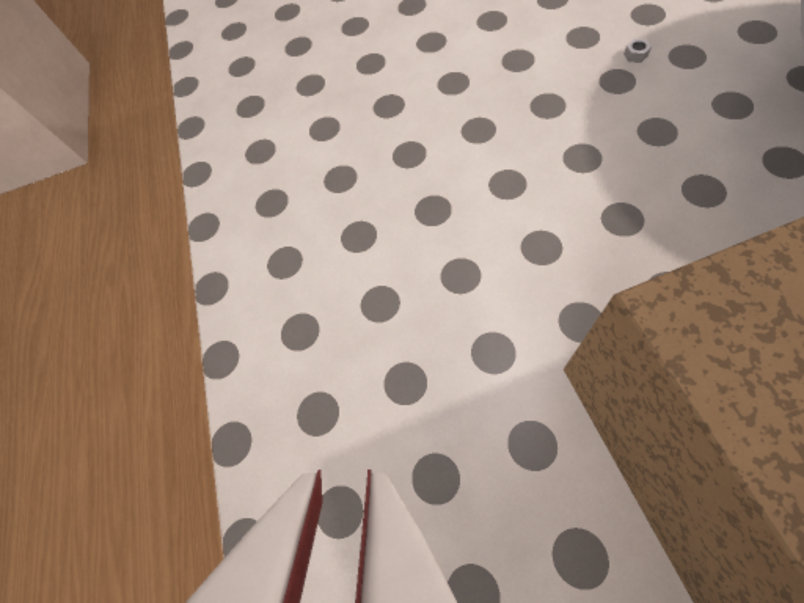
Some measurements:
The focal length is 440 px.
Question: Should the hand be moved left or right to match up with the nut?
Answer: Right.

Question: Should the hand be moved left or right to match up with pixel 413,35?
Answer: Right.

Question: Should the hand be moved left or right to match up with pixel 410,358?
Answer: Right.

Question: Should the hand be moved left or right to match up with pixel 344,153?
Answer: Left.

